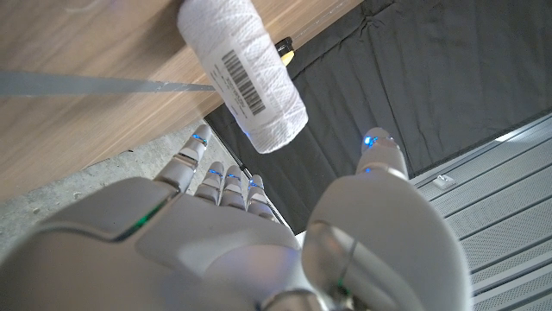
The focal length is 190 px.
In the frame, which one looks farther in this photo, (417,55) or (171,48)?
(417,55)

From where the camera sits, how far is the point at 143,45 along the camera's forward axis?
0.415 ft

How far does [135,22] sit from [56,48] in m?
0.04

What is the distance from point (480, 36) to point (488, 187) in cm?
130.7

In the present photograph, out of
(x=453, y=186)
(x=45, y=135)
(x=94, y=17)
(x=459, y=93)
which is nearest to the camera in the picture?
(x=94, y=17)

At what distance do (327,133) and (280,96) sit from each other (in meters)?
0.88

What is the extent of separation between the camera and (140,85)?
0.569 feet

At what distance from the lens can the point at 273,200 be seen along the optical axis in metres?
1.13

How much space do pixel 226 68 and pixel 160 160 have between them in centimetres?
47.0

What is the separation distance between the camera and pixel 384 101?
906 millimetres

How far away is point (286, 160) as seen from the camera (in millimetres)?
1014

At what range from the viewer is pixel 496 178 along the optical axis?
1552 millimetres

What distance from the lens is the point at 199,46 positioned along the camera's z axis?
117 mm

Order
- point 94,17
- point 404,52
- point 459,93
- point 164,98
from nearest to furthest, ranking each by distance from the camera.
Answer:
point 94,17, point 164,98, point 404,52, point 459,93

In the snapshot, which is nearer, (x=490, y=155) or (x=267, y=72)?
(x=267, y=72)

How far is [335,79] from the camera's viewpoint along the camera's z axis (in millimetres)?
857

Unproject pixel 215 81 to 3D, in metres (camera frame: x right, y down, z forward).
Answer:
(-0.038, -0.048, 0.126)

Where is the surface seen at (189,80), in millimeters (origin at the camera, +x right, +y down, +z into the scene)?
(-109, -96, 250)

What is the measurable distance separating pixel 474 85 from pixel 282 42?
1038mm

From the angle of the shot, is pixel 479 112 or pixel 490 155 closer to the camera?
pixel 479 112

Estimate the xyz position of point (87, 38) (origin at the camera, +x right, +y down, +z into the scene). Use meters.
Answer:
(-0.091, -0.055, 0.094)

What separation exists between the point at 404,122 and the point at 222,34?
1.08 m

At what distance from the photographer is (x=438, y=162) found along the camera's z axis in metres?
1.02
